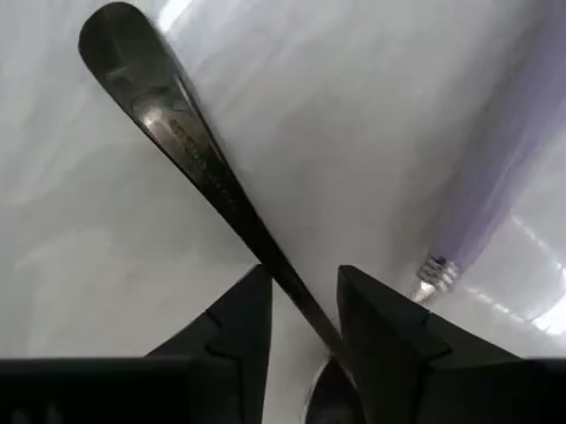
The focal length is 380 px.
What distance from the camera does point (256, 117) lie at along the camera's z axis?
127mm

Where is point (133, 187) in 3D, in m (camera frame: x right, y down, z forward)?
(-0.051, -0.008, 0.129)

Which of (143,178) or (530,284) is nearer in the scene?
(143,178)

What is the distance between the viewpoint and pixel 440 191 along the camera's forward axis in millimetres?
142

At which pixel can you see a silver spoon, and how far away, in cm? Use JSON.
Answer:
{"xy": [189, 140], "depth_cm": 10.8}

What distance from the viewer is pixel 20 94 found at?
11.6 cm

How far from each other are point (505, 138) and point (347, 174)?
0.193 ft

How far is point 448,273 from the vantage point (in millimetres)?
148

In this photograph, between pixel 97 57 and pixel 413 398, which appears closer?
pixel 413 398

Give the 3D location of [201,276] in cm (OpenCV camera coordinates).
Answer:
(-3.1, 2.4, 14.2)

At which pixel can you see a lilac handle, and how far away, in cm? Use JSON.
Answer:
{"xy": [507, 153], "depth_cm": 14.2}

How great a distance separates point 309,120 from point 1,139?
0.330 feet

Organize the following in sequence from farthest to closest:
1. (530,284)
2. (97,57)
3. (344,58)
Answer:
1. (530,284)
2. (344,58)
3. (97,57)

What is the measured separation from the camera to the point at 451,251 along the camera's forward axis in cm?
14.6

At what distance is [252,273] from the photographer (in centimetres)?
9.8

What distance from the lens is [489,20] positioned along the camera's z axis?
0.13 meters

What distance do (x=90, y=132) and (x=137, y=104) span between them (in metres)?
0.03

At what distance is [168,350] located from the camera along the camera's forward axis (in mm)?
60

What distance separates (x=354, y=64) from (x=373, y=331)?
0.288ft
